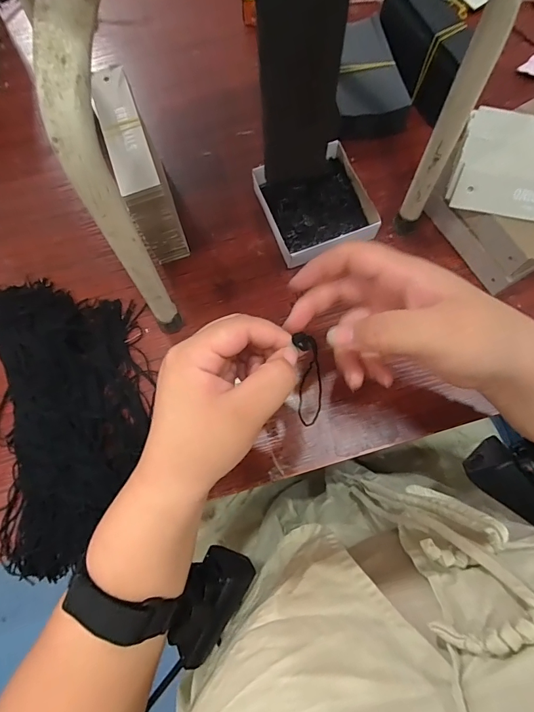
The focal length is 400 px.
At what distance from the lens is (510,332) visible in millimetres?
212

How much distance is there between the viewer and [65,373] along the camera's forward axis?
1.169ft

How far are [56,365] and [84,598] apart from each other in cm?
20.6

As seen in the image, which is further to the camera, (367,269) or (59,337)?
(59,337)

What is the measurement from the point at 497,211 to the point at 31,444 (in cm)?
44.1

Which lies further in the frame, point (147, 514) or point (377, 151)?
point (377, 151)

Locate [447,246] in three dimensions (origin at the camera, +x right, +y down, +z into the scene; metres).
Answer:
(0.184, -0.112, 0.408)

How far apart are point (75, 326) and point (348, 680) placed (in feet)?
1.11

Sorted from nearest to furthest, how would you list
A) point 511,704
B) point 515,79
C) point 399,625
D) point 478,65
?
point 511,704, point 399,625, point 478,65, point 515,79

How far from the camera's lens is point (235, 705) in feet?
0.57

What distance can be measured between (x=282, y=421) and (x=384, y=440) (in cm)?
9.4

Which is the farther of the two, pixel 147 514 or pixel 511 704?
pixel 147 514

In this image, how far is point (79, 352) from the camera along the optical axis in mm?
365

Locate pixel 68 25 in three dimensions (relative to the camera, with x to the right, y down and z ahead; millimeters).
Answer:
(-74, -123, 148)

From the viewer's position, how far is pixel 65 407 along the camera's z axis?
347 millimetres

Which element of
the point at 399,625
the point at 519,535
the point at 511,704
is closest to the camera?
the point at 511,704

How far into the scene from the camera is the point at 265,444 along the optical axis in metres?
0.36

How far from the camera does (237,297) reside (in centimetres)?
40.1

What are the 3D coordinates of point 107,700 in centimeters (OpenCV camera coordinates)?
(-9.2, 19.9, 23.0)

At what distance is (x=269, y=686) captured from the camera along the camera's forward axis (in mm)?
174

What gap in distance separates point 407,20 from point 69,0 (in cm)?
39.8

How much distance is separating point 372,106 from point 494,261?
0.20m

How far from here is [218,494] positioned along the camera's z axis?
356 mm
